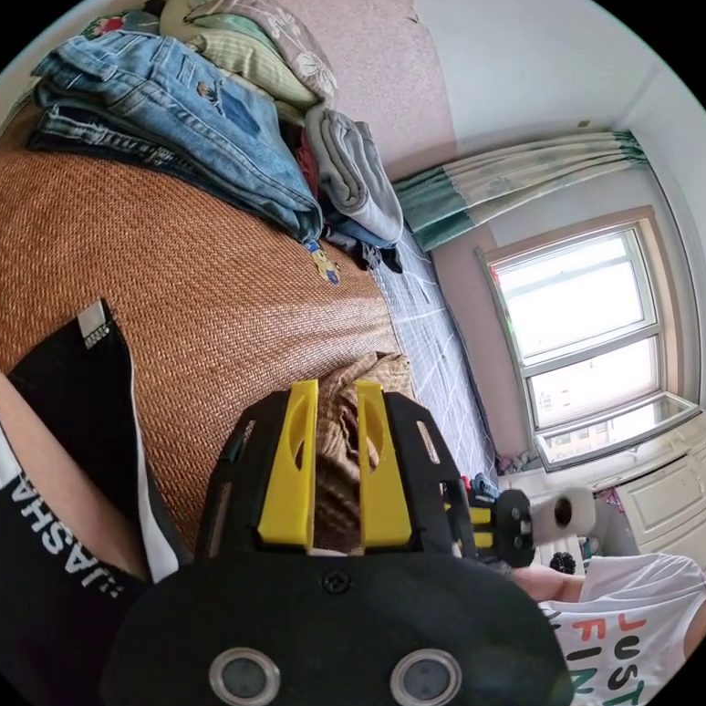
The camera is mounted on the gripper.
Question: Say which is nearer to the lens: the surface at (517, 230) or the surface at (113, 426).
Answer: the surface at (113, 426)

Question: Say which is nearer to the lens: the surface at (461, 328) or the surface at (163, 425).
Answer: the surface at (163, 425)

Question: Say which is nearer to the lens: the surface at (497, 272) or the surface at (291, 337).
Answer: the surface at (291, 337)

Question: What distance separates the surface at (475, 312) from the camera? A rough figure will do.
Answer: 2.0 m

